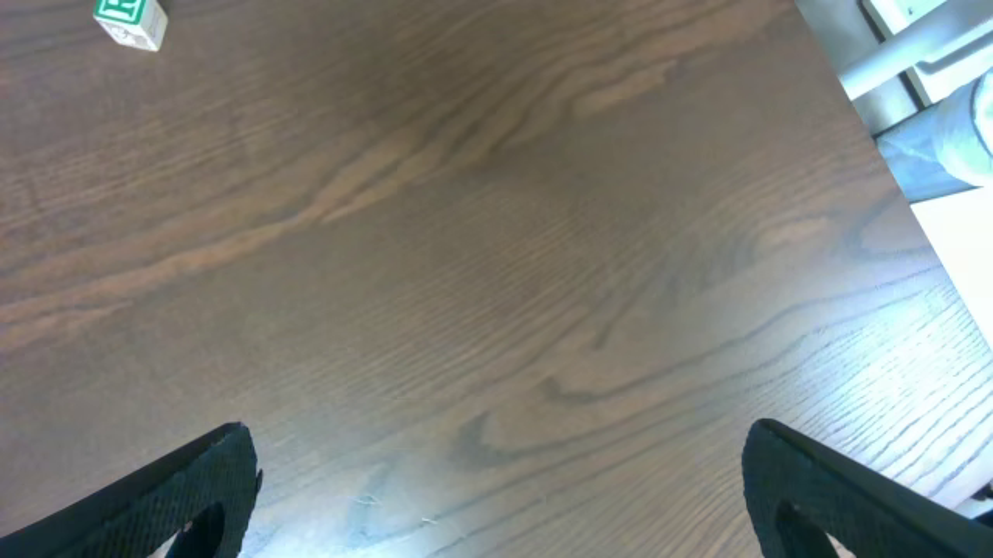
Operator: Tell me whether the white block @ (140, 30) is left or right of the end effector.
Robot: left
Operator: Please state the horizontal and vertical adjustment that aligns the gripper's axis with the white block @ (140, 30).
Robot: 25.0 cm left and 8.4 cm up
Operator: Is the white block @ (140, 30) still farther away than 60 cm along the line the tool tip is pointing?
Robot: no
